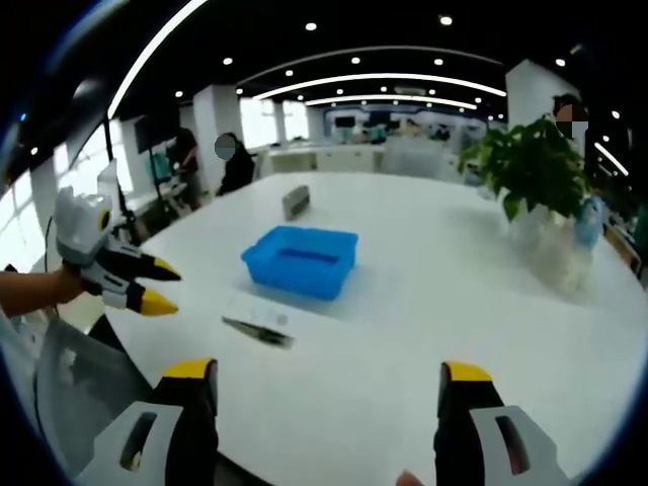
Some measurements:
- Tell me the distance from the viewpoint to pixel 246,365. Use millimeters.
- 222 mm
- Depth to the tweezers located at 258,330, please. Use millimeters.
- 269 mm
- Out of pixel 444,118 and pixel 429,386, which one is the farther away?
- pixel 444,118
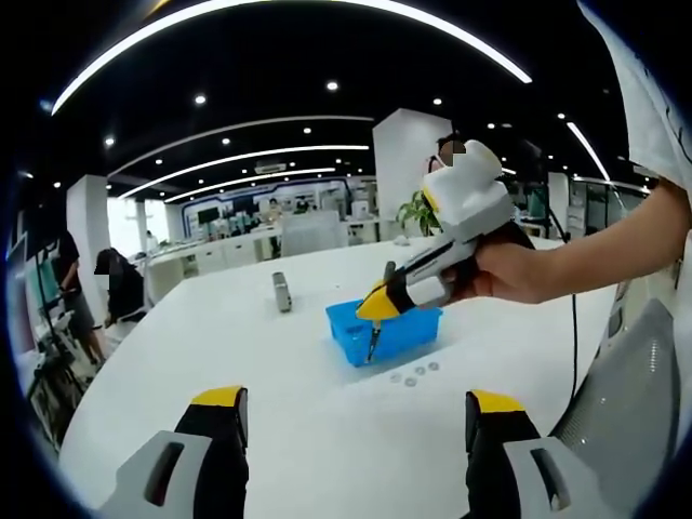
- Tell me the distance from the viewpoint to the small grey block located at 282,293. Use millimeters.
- 499 mm
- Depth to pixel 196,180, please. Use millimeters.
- 4220 mm
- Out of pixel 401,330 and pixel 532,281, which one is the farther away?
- pixel 401,330
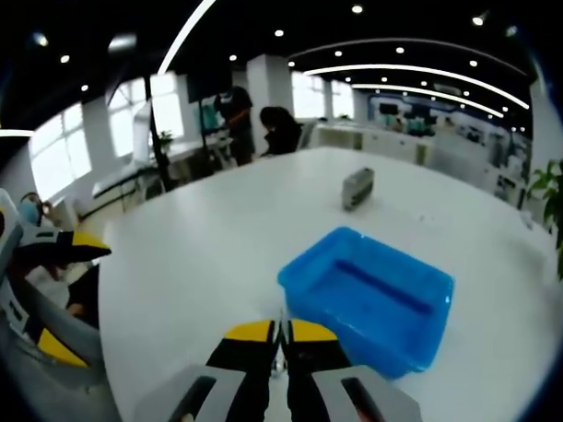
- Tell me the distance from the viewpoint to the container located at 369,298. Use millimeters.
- 205 mm
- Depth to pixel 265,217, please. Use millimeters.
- 400 mm
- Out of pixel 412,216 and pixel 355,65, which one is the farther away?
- pixel 355,65
